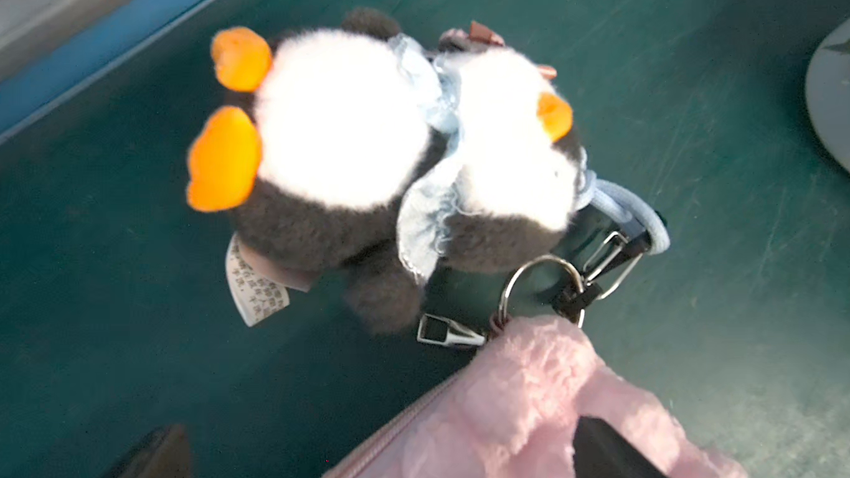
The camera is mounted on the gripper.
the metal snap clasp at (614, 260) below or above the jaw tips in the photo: above
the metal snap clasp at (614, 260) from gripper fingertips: 10.9 cm
